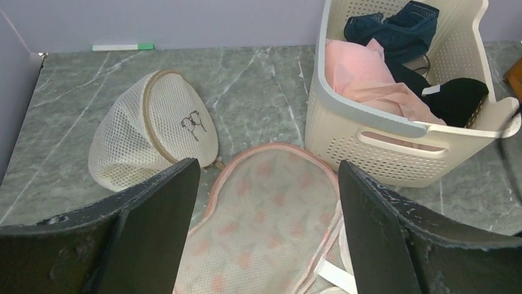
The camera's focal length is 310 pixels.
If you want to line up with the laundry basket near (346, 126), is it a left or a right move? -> right
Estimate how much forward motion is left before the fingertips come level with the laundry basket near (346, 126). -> 18.1 cm
